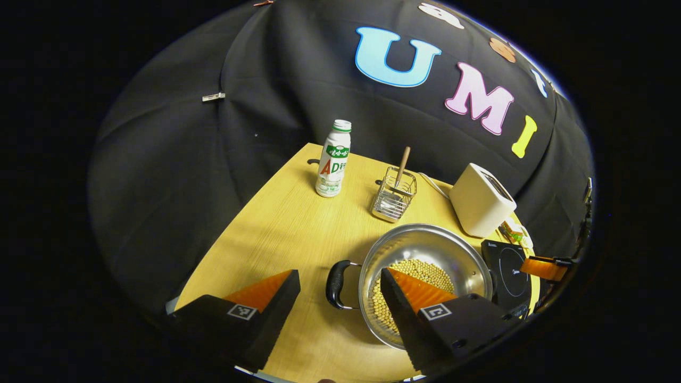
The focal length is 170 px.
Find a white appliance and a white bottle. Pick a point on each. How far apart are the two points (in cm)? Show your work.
White appliance: at (483, 202), depth ≈ 36.4 cm
White bottle: at (337, 145), depth ≈ 33.8 cm
Gap in the image plane ≈ 42.8 cm
Depth gap = 36.4 - 33.8 = 2.6 cm
Total distance = sqrt(gap in the image plane^2 + depth gap^2) = sqrt(42.8^2 + 2.6^2) = 42.9 cm
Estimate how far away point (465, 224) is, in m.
0.42
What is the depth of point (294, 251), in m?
0.29
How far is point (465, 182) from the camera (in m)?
0.47
